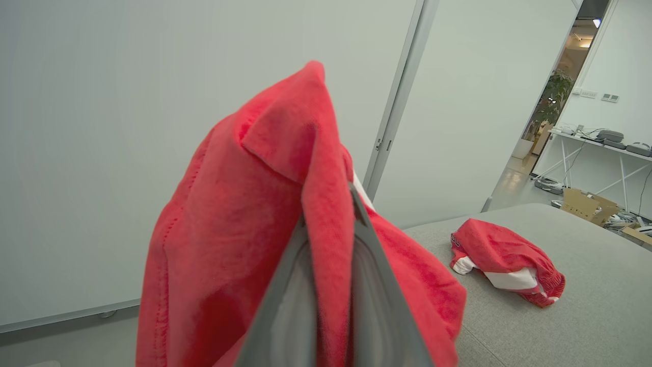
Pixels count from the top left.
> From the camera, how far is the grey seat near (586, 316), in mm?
401
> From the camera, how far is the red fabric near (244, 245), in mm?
90
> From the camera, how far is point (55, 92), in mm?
348
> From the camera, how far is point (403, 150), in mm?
839
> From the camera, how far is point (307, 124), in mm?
83
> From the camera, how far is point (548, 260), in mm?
398
